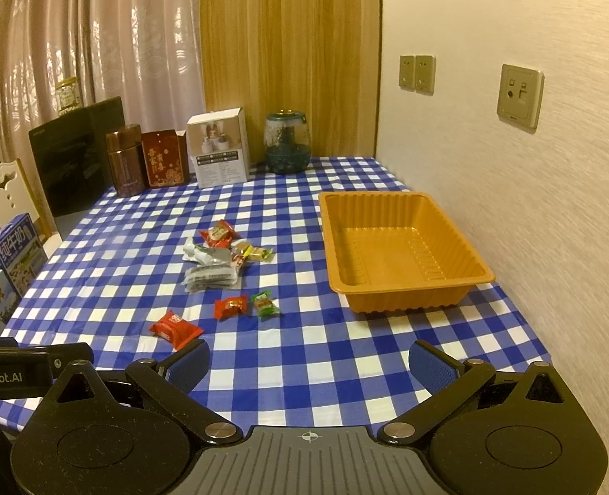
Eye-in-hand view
The point at (x=301, y=382) appears at a camera distance of 0.30 m.
Of the two, the point at (x=291, y=236) and the point at (x=531, y=138), the farther is the point at (x=291, y=236).
Comparing how far the point at (x=484, y=171) and the point at (x=434, y=53) are from the camera, the farther is the point at (x=434, y=53).
The direct distance between the point at (x=301, y=382) and the point at (x=434, y=53) works out to 0.64 m.
